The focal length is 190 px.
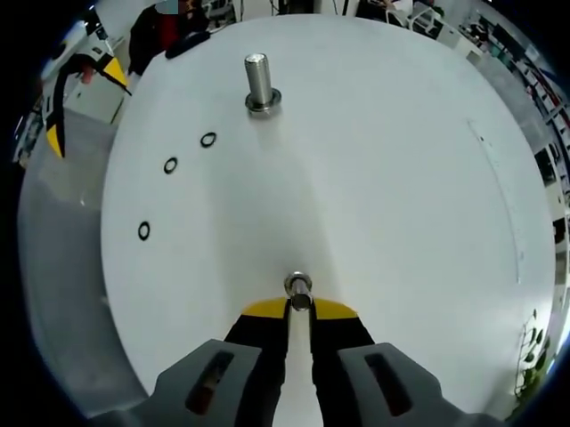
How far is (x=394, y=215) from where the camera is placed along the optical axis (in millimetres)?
151

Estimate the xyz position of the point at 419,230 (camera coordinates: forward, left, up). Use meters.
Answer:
(0.147, -0.120, -0.012)

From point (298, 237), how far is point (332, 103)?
0.502 feet

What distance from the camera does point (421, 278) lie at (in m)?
0.137

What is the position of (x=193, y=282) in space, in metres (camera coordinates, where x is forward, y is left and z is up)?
(0.140, 0.084, -0.056)

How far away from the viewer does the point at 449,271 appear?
0.137 m

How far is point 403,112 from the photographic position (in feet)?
0.595

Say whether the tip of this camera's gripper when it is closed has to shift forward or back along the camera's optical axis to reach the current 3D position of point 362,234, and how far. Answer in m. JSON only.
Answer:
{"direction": "forward", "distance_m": 0.022}

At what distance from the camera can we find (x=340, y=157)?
0.539 feet

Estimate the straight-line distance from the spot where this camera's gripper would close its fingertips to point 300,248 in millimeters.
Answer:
43

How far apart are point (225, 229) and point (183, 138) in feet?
0.404

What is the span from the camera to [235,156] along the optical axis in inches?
6.54

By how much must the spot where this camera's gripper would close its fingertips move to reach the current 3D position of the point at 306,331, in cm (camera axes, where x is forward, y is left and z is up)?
(0.5, -0.8, -2.9)

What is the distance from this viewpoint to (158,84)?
211 millimetres

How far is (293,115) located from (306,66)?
0.359 feet

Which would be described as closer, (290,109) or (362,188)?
(362,188)

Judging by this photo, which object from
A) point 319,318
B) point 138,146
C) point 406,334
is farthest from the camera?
point 138,146

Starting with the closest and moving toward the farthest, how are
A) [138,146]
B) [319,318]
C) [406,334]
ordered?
[319,318] → [406,334] → [138,146]

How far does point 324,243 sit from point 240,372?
115 millimetres

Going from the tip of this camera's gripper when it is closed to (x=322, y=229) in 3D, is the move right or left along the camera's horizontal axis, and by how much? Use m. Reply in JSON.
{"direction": "right", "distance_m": 0.021}

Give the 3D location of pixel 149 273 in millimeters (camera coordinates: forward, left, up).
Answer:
(141, 141, -55)

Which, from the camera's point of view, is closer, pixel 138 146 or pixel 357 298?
pixel 357 298

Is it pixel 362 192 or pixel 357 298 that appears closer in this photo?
pixel 357 298

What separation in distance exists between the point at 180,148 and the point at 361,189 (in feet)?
0.627

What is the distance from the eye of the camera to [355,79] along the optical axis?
0.638 feet

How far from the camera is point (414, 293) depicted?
13.4 cm

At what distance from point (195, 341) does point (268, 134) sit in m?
0.208
